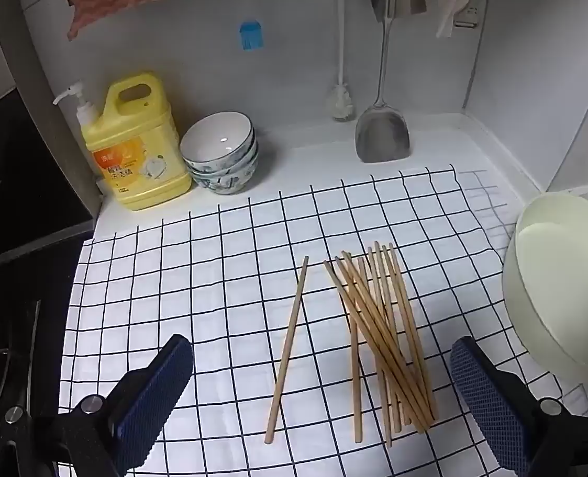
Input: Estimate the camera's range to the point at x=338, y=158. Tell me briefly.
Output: Along the camera's viewing axis, the point at x=338, y=158 is 54.9 cm out.
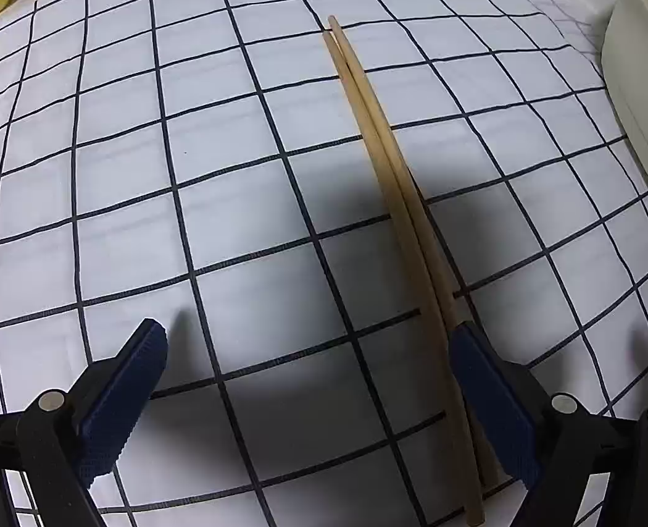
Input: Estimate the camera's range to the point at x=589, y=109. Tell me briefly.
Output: Along the camera's viewing axis, the point at x=589, y=109 is 18.1 cm out.
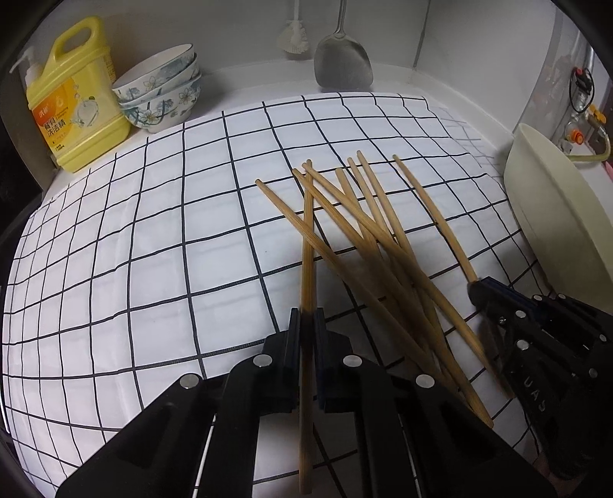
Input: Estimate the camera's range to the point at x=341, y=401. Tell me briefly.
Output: Along the camera's viewing axis, the point at x=341, y=401 is 6.3 cm out.
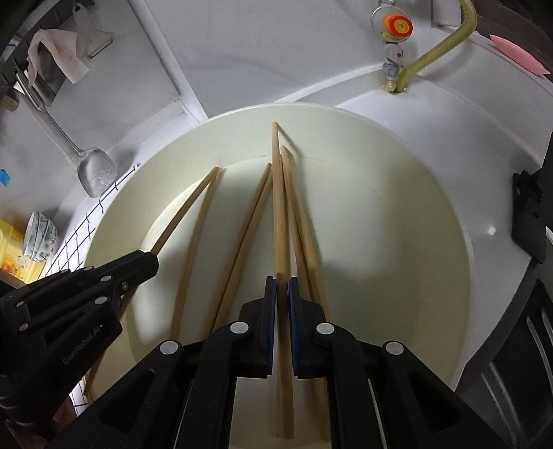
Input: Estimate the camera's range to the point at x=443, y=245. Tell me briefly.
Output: Along the camera's viewing axis, the point at x=443, y=245 is 9.9 cm out.
